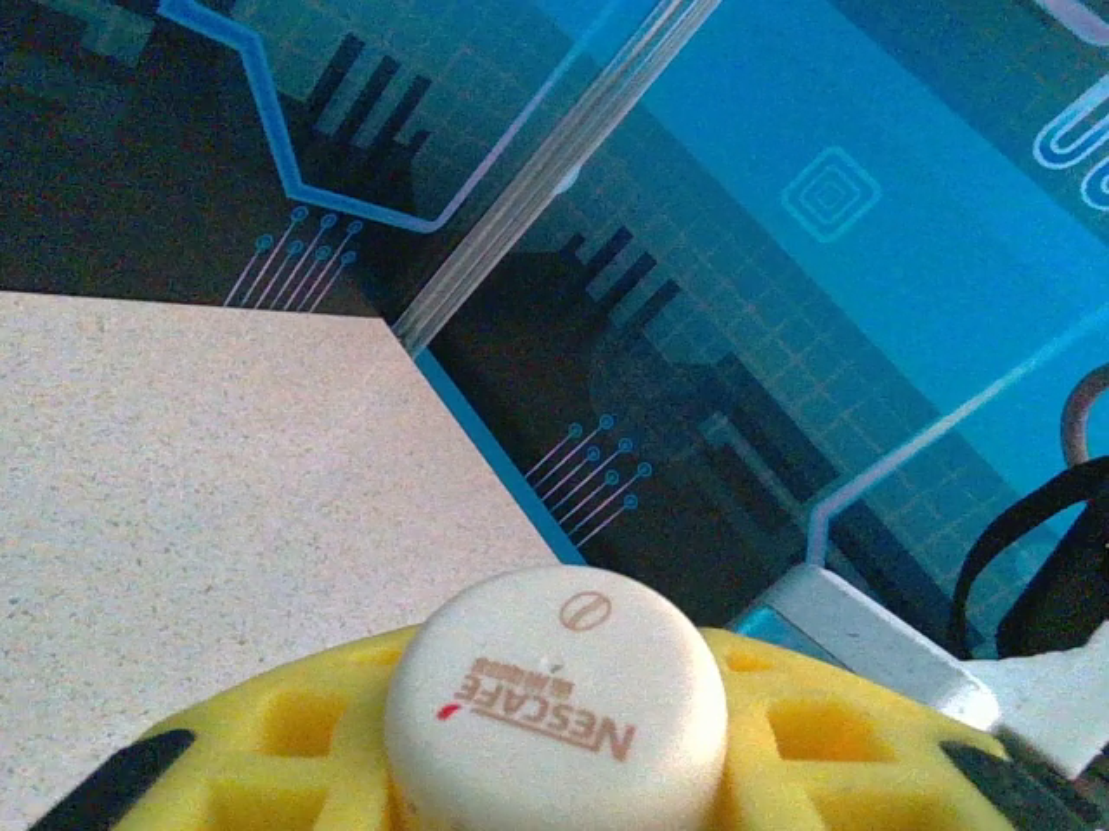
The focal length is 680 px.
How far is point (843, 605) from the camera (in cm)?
12.2
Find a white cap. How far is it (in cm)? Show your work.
Position in the image: (555, 702)
Endpoints: (389, 697), (725, 697)
Size in pixels = 725 − 389 = 336 px
Actual size ≈ 3.2 cm
Distance from the camera = focal length × actual size / size in pixels = 680 × 3.2 / 336 = 6.5 cm
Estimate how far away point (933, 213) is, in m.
0.636
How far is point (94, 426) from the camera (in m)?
0.482
